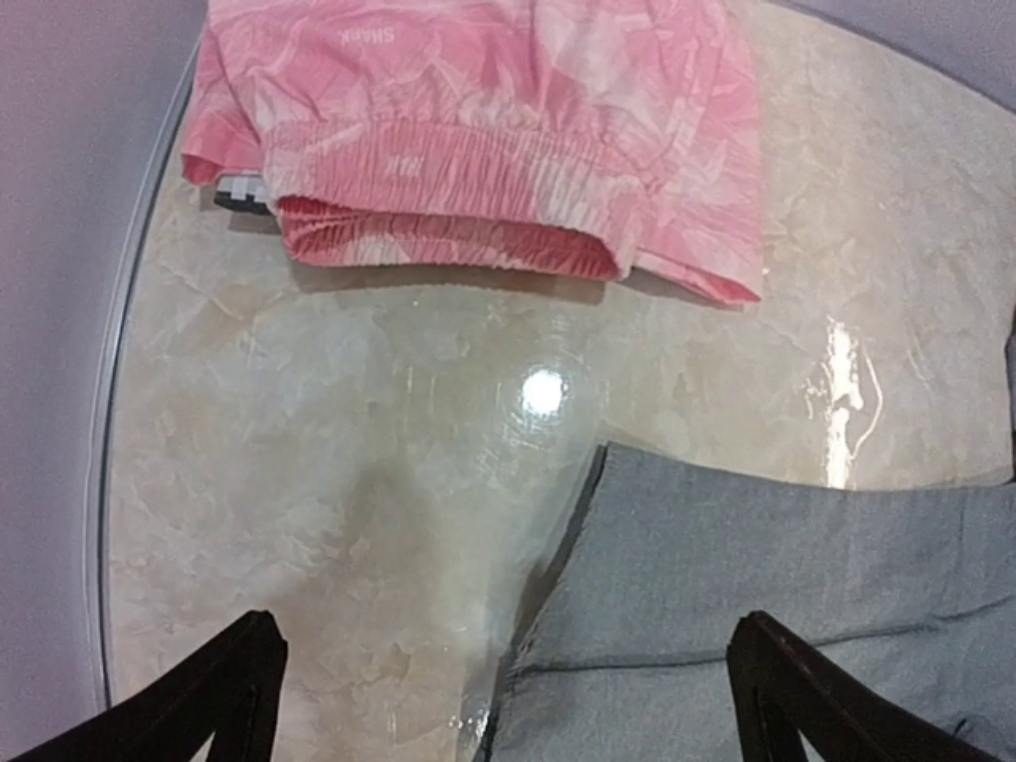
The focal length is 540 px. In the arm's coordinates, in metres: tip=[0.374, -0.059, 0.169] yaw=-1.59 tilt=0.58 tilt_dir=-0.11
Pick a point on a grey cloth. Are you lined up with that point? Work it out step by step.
Grey cloth: at (897, 580)
Spot straight below the gripper: (486, 528)
Offset right in the image ≈ 0.259 m
Offset up in the image ≈ -0.054 m
Image right, in the arm's axes = (cos(yaw), sin(yaw)) = (cos(-1.59), sin(-1.59)) = (-0.019, -1.000)
Image up, in the arm's axes = (-sin(yaw), cos(yaw)) = (1.000, -0.019)
Move = offset right × image right + offset up × image up = 0.259 × (-0.019, -1.000) + (-0.054) × (1.000, -0.019) = (-0.059, -0.258) m
Target = tip + move = (0.374, -0.059) + (-0.059, -0.258) = (0.315, -0.317) m
Distance to move = √((-0.059)² + (-0.258)²) = 0.265 m
Lined up (within 0.02 m)? 0.265 ≥ 0.02, so no
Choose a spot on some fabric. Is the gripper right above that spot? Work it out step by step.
Fabric: at (548, 135)
Spot straight below the gripper: (486, 528)
Offset right in the image ≈ 0.023 m
Offset up in the image ≈ 0.163 m
Image right, in the arm's axes = (cos(yaw), sin(yaw)) = (cos(-1.59), sin(-1.59)) = (-0.019, -1.000)
Image up, in the arm's axes = (-sin(yaw), cos(yaw)) = (1.000, -0.019)
Move = offset right × image right + offset up × image up = 0.023 × (-0.019, -1.000) + 0.163 × (1.000, -0.019) = (0.163, -0.026) m
Target = tip + move = (0.374, -0.059) + (0.163, -0.026) = (0.537, -0.085) m
Distance to move = √(0.163² + (-0.026)²) = 0.165 m
Lined up (within 0.02 m)? 0.165 ≥ 0.02, so no
